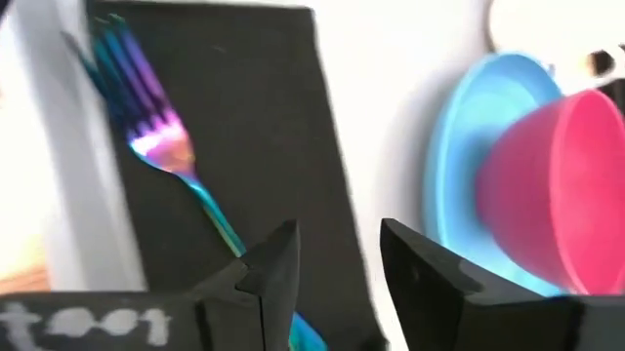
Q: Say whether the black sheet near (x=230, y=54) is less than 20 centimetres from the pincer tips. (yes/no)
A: yes
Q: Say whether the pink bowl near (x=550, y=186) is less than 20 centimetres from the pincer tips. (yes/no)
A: yes
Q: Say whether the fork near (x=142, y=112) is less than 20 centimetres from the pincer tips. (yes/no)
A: yes
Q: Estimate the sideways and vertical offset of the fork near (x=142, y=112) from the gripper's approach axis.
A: 8.8 centimetres left / 3.5 centimetres up
